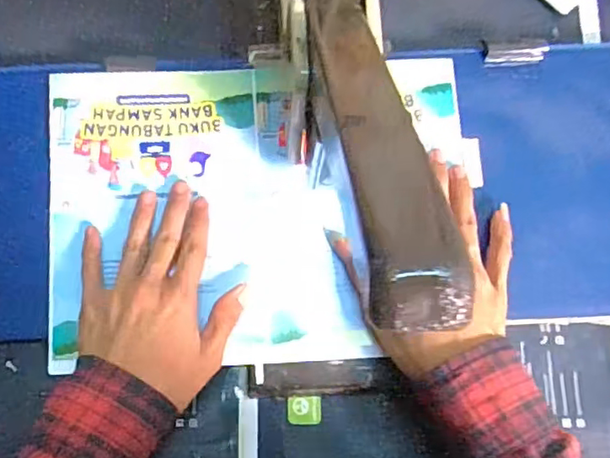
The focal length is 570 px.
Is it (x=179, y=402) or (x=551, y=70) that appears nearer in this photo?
(x=179, y=402)

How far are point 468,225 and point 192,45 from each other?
248 mm

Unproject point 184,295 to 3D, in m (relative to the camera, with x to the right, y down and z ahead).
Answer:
(-0.078, 0.043, 0.363)

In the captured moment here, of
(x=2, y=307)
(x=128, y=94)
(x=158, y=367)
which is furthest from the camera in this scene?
(x=128, y=94)

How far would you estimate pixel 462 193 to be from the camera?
1.392 ft

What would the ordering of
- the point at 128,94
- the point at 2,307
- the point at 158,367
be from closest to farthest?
the point at 158,367 → the point at 2,307 → the point at 128,94

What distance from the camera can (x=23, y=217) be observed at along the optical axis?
1.326ft

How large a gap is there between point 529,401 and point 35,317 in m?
0.33

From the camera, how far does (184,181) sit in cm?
41.6

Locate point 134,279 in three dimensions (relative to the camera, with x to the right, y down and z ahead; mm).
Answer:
(-113, 33, 366)

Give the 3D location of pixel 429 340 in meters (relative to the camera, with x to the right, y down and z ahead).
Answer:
(0.076, 0.069, 0.359)

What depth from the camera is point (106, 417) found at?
0.31 m

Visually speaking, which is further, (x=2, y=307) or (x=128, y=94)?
(x=128, y=94)

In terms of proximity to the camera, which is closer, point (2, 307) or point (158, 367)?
point (158, 367)

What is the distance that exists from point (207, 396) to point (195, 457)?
0.04 m

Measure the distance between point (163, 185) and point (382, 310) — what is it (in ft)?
0.96

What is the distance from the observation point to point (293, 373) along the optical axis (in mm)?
399

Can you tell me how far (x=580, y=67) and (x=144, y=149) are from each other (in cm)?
33.8

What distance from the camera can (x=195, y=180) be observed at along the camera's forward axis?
0.42m

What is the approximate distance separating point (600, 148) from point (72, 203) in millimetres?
396

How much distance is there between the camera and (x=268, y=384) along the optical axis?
1.298ft

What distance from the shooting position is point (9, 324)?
0.39m

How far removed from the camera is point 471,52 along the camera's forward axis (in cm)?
46.5
